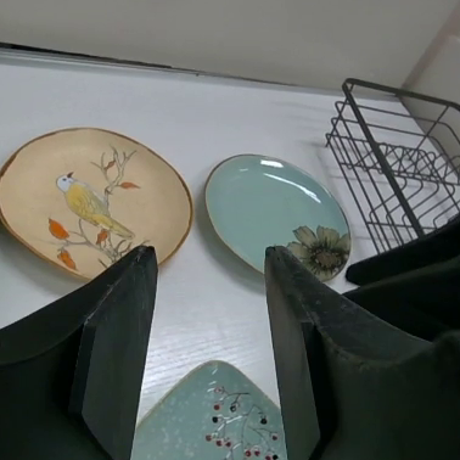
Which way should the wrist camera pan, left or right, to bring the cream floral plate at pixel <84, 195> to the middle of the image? left
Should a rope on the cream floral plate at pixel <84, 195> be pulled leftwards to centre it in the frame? no
